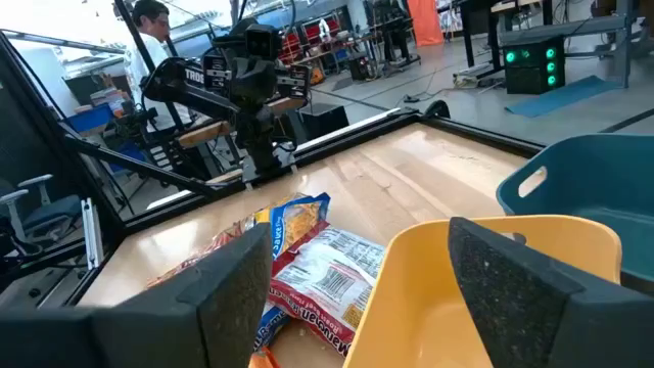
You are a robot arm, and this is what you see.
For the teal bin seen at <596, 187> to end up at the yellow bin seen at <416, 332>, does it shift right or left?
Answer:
left
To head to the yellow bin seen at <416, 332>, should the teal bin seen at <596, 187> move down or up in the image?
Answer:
down
